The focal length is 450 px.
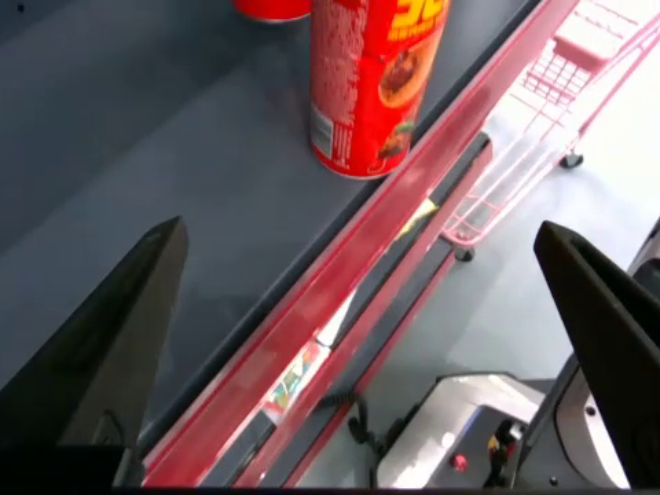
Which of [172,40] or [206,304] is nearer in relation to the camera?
[206,304]

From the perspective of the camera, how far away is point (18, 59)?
332 millimetres

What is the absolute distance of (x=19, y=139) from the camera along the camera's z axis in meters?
0.299

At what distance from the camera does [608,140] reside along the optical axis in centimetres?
149.5

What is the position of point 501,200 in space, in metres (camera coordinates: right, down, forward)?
(0.505, -0.140, 1.334)

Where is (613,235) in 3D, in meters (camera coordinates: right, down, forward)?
(0.851, -0.035, 1.345)

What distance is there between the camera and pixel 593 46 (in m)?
0.657

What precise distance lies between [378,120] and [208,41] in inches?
7.12

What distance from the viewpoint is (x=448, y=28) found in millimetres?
359

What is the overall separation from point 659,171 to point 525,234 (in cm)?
54.6

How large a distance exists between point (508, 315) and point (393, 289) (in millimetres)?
634

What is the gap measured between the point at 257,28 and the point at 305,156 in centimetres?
13.0

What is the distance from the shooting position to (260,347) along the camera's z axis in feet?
0.787

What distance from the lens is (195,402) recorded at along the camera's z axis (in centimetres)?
22.3

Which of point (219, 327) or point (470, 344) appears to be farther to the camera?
point (470, 344)

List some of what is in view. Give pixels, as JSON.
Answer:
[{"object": "pink wire cart", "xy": [579, 62]}]

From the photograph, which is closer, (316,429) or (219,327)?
(219,327)

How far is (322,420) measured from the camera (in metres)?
0.985
